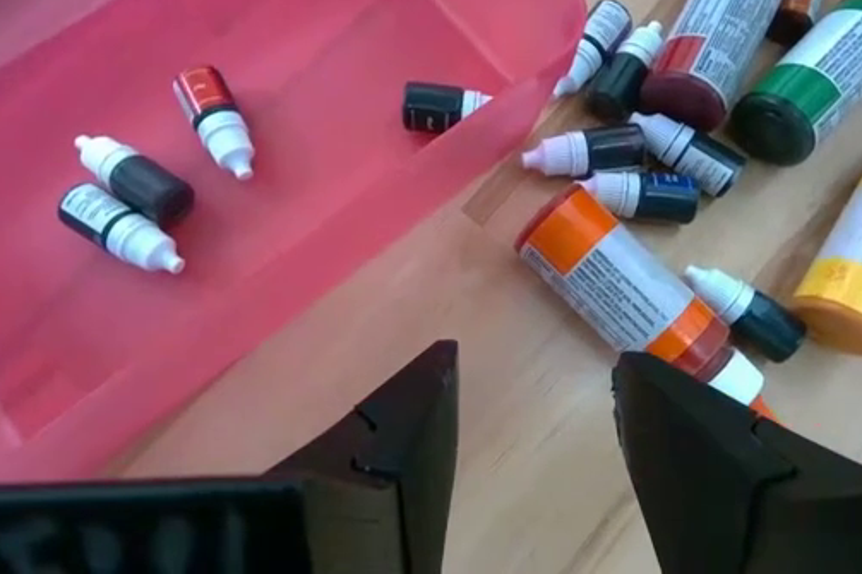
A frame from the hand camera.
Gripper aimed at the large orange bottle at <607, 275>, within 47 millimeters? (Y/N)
Y
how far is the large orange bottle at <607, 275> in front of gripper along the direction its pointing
I'd say 8 centimeters.
